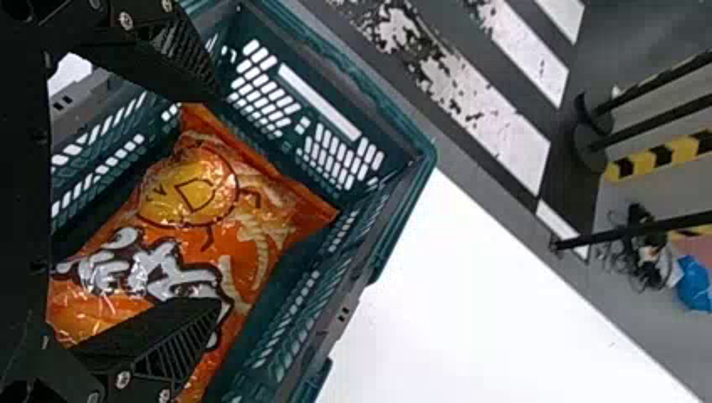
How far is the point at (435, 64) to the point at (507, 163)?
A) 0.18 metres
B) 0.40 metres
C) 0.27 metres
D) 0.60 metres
D
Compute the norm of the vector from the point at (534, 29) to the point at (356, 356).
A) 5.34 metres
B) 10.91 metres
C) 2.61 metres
C
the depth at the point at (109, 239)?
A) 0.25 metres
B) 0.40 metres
A
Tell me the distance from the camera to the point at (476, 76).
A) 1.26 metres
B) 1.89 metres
B
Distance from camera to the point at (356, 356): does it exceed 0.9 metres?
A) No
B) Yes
A
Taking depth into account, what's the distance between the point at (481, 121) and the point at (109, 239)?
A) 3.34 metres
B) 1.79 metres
B
